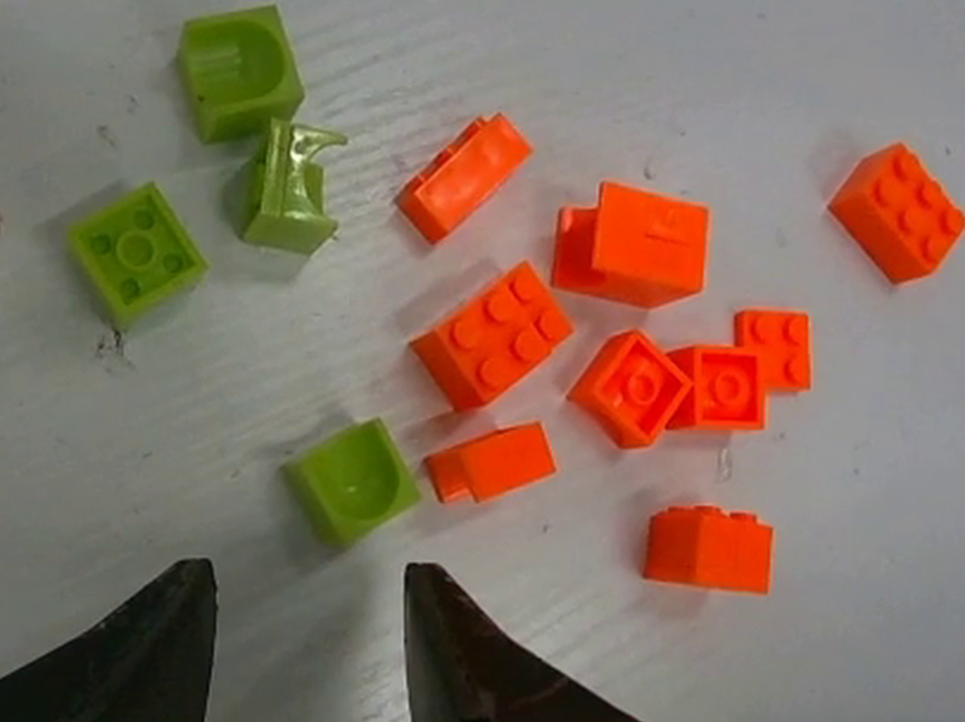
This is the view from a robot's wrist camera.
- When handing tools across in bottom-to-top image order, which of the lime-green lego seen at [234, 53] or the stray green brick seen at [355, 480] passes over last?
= the lime-green lego
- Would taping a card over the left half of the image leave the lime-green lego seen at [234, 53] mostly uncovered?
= no
